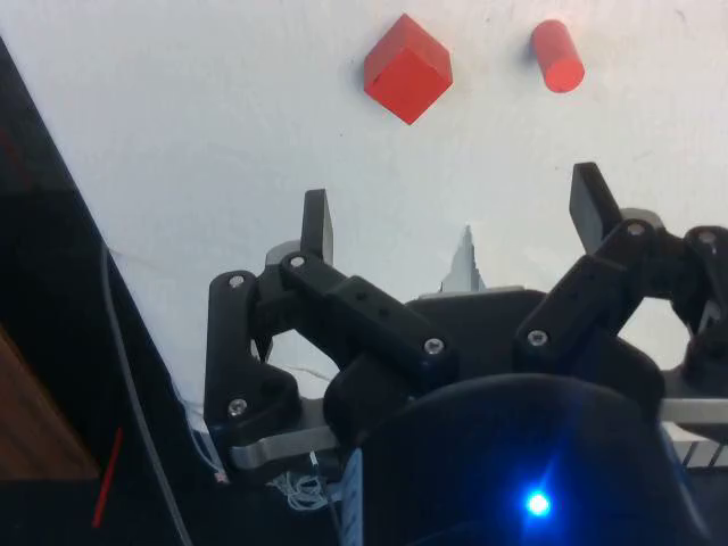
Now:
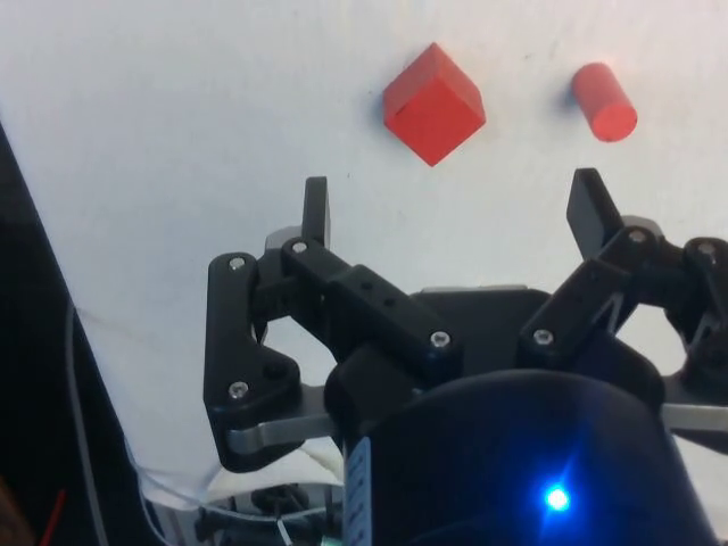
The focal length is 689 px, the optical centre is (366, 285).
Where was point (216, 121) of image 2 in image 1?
[220, 96]
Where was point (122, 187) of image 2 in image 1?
[144, 159]
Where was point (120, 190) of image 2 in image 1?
[143, 162]
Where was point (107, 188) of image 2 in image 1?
[132, 161]
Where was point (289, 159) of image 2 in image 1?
[287, 125]
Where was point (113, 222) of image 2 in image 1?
[139, 190]
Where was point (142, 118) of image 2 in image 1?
[156, 99]
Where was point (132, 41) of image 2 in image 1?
[141, 33]
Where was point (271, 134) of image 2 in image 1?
[269, 105]
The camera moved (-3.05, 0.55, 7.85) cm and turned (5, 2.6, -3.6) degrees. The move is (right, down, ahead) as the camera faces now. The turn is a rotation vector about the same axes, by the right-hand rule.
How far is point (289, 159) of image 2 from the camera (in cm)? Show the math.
Match in image 1: (287, 125)
Lens distortion: small
With the camera's turn undone = (287, 125) rotated by (-5, -2.6, 3.6) degrees = (265, 181)
Parallax in x = 265 − 289 = -24 px
Pixels from centre = 265 − 366 = -101 px
Depth = (focal length × move right − pixels from centre × move ahead) ÷ parallax = (689 × (-3.05) − (-101) × 7.85) ÷ (-24) = (-2101.45 − (-792.85)) ÷ (-24) = -1308.6 ÷ (-24) = 54.5 cm
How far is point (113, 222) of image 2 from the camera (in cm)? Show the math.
Match in image 1: (139, 190)
Lens distortion: small
With the camera's turn undone = (139, 190) rotated by (-5, -2.6, 3.6) degrees = (111, 235)
Parallax in y = 235 − 222 = 13 px
Pixels from centre = 235 − 285 = -50 px
Depth = (focal length × move down − pixels from centre × move ahead) ÷ parallax = (689 × 0.55 − (-50) × 7.85) ÷ 13 = (378.95 − (-392.5)) ÷ 13 = 771.45 ÷ 13 = 59.3 cm
